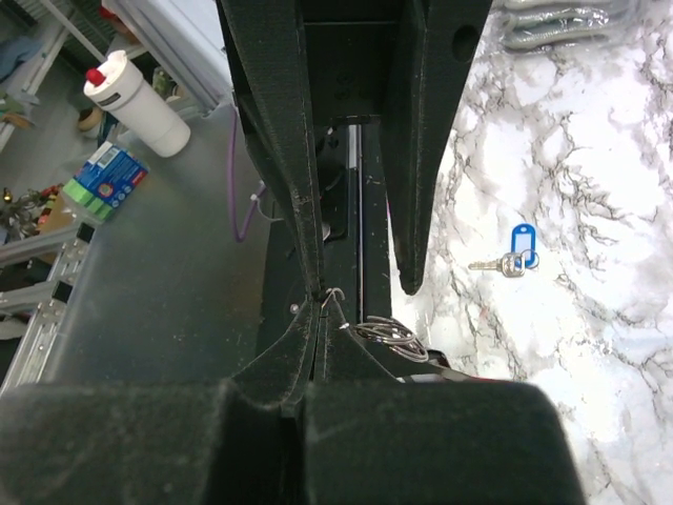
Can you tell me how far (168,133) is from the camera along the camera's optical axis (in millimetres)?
724

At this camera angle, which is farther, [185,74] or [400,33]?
[185,74]

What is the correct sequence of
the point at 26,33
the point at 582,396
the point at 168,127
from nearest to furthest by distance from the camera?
the point at 582,396 < the point at 168,127 < the point at 26,33

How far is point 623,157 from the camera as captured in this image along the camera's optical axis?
0.413 metres

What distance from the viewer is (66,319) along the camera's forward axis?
0.652 m

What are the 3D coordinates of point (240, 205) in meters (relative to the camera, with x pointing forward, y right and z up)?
(0.612, -0.147, 0.073)

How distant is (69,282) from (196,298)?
291 millimetres

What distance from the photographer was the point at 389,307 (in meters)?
0.439

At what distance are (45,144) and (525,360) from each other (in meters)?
2.782

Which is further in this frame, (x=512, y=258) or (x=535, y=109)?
(x=535, y=109)

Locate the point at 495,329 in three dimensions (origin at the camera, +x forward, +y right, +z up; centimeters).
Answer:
(38.3, 14.6, -7.0)

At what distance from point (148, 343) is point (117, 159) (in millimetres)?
349

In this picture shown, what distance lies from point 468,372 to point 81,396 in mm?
381

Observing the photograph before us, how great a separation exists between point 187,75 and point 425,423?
820mm

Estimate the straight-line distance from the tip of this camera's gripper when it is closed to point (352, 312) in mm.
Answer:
310

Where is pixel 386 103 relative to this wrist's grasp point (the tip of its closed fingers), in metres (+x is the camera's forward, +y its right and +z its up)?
(0.011, 0.024, 0.078)

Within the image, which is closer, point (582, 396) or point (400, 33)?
point (400, 33)

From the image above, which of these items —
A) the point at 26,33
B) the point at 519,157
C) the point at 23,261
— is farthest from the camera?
the point at 26,33

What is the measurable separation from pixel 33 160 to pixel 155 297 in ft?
7.288

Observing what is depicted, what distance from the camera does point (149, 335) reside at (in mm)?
561

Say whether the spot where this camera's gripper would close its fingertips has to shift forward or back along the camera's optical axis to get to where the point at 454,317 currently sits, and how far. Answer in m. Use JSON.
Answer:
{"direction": "forward", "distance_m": 0.256}

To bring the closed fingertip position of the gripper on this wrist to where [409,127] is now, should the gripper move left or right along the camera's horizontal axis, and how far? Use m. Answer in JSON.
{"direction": "right", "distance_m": 0.028}

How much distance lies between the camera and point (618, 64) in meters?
0.467

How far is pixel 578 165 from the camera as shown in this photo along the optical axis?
42.8 centimetres

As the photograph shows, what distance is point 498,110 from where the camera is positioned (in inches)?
19.85

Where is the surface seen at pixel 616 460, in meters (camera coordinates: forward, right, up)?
(0.303, 0.206, -0.153)

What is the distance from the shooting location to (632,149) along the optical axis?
412 mm
